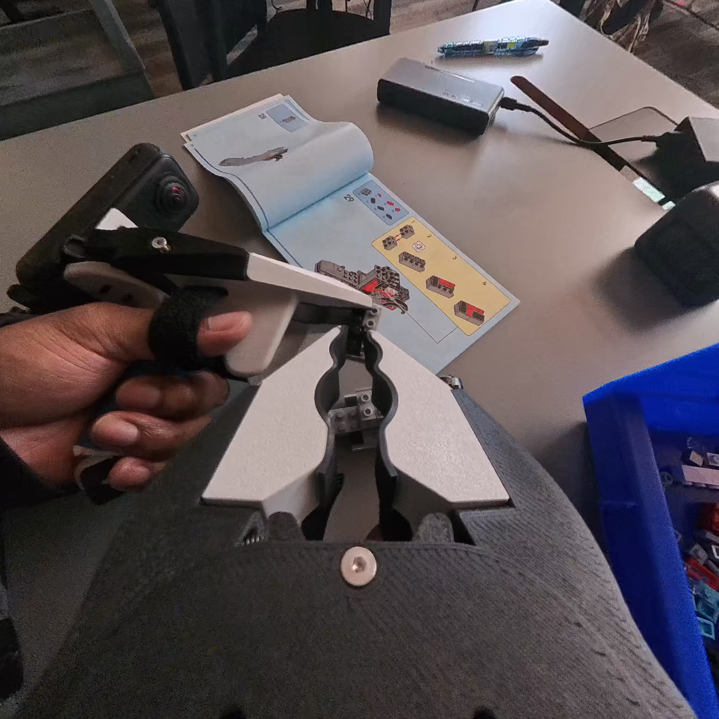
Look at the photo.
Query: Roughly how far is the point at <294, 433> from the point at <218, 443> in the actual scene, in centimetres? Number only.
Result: 1.9
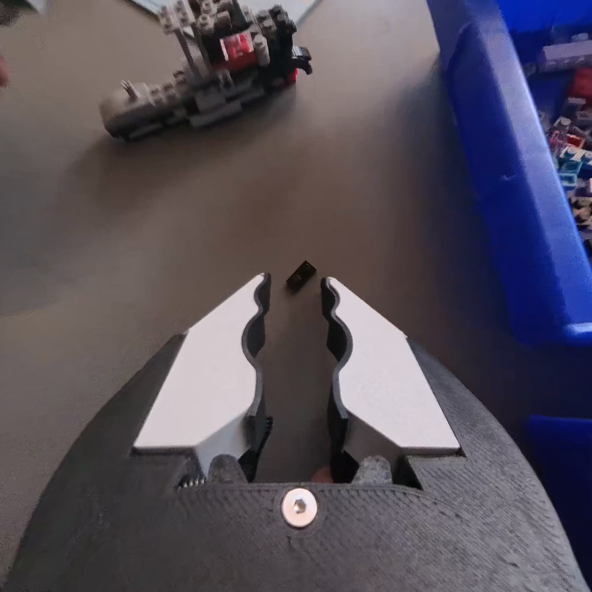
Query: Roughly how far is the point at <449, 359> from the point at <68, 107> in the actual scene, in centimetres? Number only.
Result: 28.7
